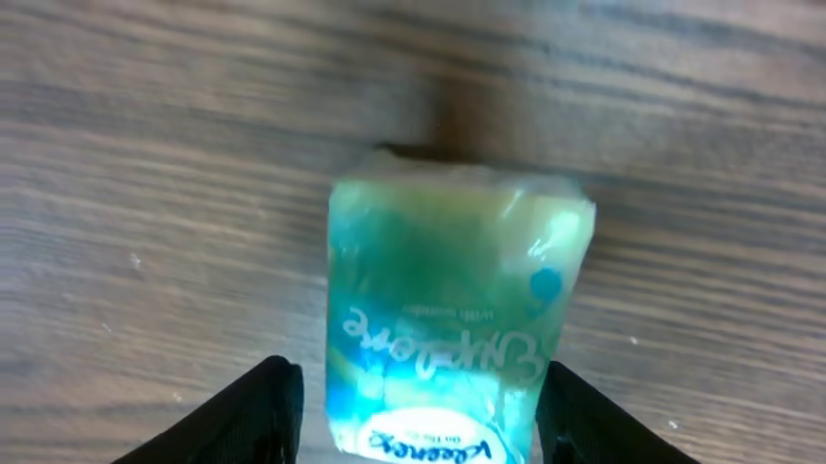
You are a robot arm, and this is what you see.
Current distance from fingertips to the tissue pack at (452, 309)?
Around 0.028 m
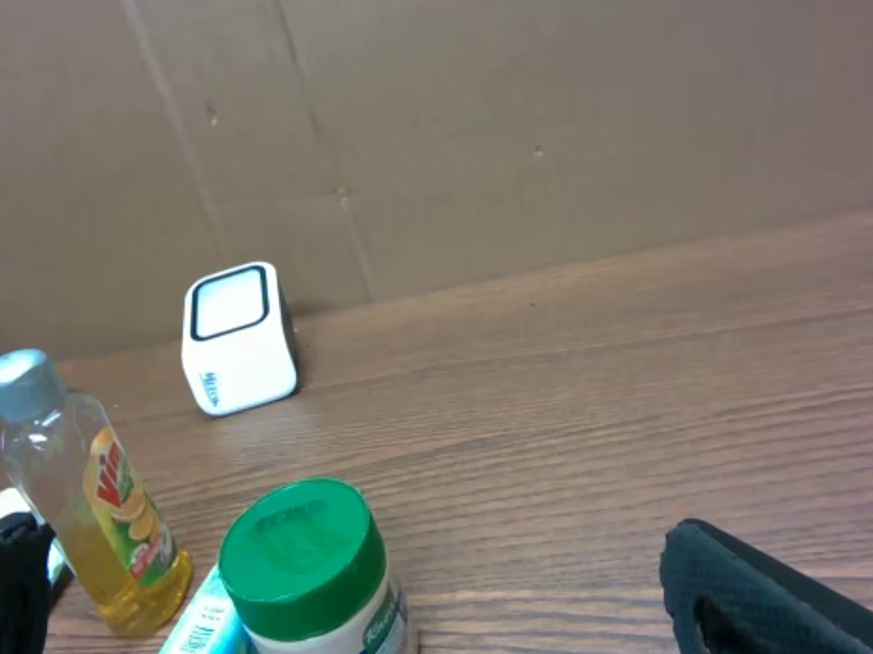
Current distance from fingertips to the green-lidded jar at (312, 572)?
Around 0.150 m
